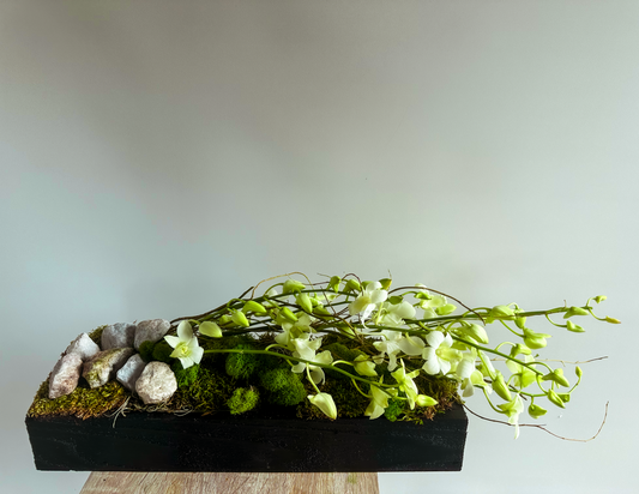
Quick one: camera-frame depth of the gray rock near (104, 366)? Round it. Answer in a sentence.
The estimated depth of the gray rock near (104, 366) from the camera is 0.59m.
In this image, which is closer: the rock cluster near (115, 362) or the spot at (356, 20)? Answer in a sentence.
Between the rock cluster near (115, 362) and the spot at (356, 20), the one more in the foreground is the rock cluster near (115, 362).
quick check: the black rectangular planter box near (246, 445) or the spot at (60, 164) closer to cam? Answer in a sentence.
Comparing the black rectangular planter box near (246, 445) and the spot at (60, 164), the smaller distance from the camera belongs to the black rectangular planter box near (246, 445).
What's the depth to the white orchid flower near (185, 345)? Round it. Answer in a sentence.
The white orchid flower near (185, 345) is at a depth of 0.57m.
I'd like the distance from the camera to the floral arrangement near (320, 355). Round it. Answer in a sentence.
Relative to the camera, the floral arrangement near (320, 355) sits at a depth of 0.55m.
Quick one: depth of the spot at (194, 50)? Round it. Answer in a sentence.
The spot at (194, 50) appears at a camera distance of 0.78m.
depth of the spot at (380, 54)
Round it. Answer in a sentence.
The z-distance from the camera to the spot at (380, 54) is 0.80m.
